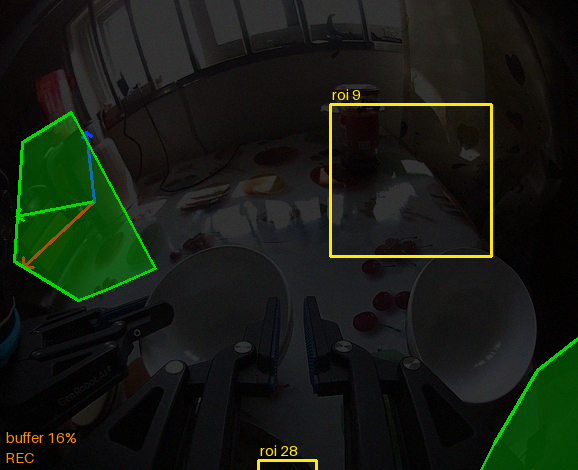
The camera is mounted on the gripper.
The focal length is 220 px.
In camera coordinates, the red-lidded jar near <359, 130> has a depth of 26.5 centimeters.
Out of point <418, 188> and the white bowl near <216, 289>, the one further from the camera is point <418, 188>.
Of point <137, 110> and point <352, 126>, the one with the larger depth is point <137, 110>.
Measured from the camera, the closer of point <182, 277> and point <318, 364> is point <318, 364>.
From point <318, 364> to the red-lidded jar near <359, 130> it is 29.2 centimeters.
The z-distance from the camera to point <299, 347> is 16.8 centimeters.
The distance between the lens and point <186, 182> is 42.7 centimeters.
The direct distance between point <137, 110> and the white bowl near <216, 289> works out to 61.6 centimeters.
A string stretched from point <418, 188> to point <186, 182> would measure 43.6 centimeters.
